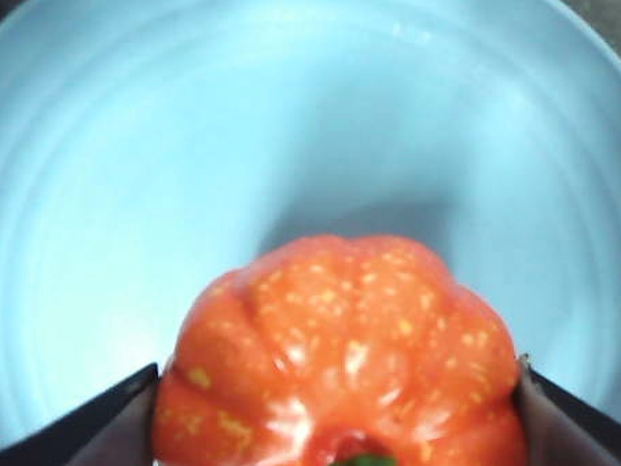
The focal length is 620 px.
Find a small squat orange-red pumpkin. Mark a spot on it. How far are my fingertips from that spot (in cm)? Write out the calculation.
Where the fingertips would meet: pixel (337, 380), depth ~ 13.4 cm
Small squat orange-red pumpkin: pixel (337, 348), depth ~ 10.4 cm
Ahead = object depth - fingertip depth = 10.4 - 13.4 = -3.0 cm
Right of the fingertips ~ 0.0 cm
Down from the fingertips ~ -1.1 cm
Total distance = sqrt(ahead**2 + right**2 + down**2) = sqrt((-3.0)**2 + 0.0**2 + (-1.1)**2) = 3.2 cm
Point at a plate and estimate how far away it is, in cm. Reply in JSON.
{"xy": [206, 98], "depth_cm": 16.9}
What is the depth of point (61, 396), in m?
0.176
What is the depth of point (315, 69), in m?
0.167
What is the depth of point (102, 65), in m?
0.163
